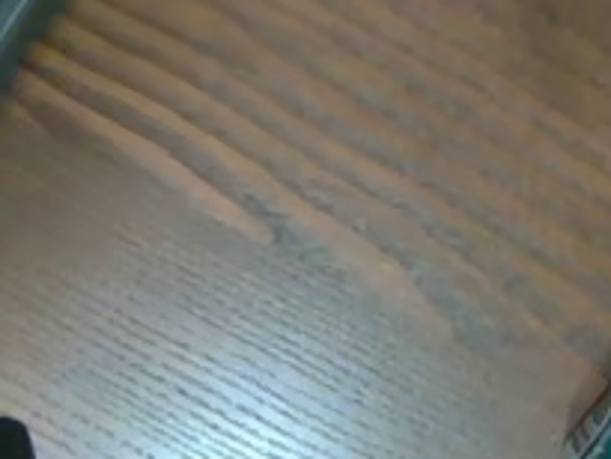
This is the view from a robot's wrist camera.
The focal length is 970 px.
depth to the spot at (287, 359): 0.30 m
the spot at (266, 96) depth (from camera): 0.29 m
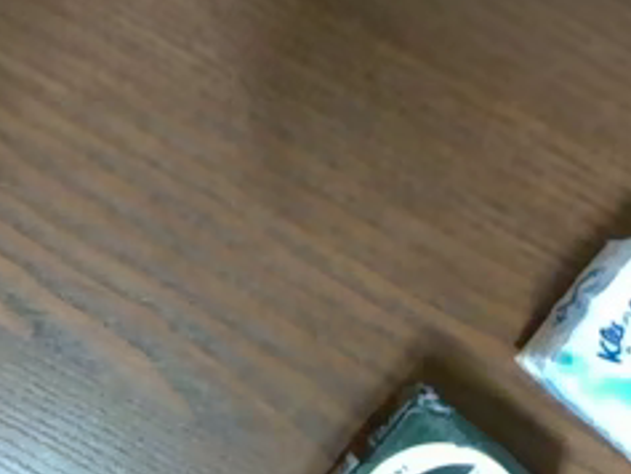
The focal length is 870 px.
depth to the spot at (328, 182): 0.29 m
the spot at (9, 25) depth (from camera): 0.28 m
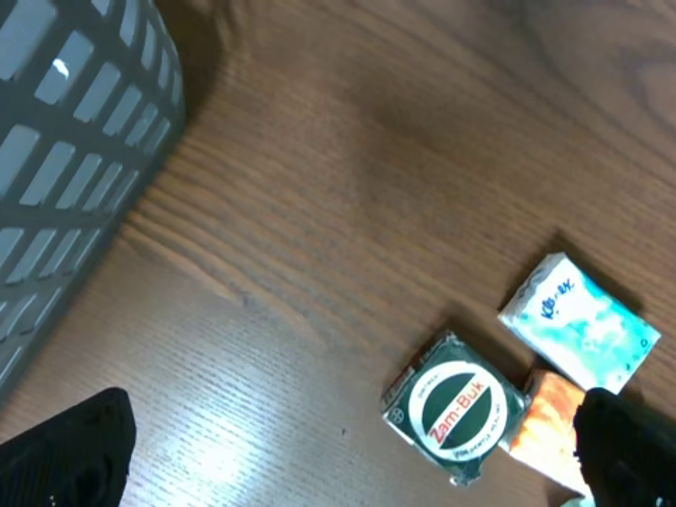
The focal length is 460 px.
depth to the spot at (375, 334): 0.29 m
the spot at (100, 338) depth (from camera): 0.29 m
